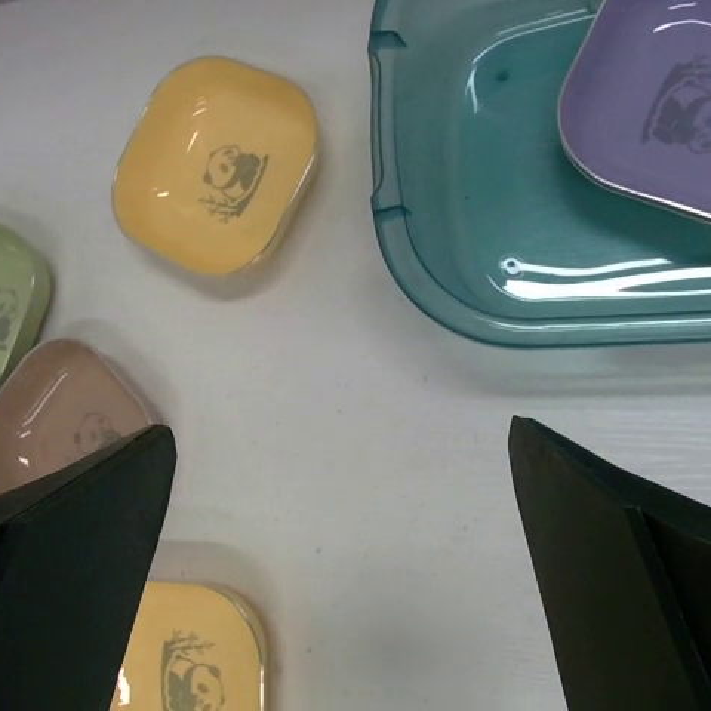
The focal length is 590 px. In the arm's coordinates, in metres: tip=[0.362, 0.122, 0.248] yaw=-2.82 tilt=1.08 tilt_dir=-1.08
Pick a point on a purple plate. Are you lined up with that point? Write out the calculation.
Purple plate: pixel (695, 104)
Where the gripper would land if lowered vertically: (466, 453)
Error right in the picture ~ 0.143 m
Error up in the picture ~ 0.197 m
Picture right, in the arm's axes = (cos(yaw), sin(yaw)) = (cos(-2.82), sin(-2.82)) = (-0.949, -0.316)
Picture up, in the arm's axes = (-sin(yaw), cos(yaw)) = (0.316, -0.949)
Move = error right * picture right + error up * picture up = 0.143 * (-0.949, -0.316) + 0.197 * (0.316, -0.949) = (-0.073, -0.232) m
Goal = tip + move = (0.362, 0.122) + (-0.073, -0.232) = (0.289, -0.110) m
Distance to move = sqrt((-0.073)**2 + (-0.232)**2) = 0.243 m
Lined up (within 0.02 m)? 0.243 >= 0.02, so no
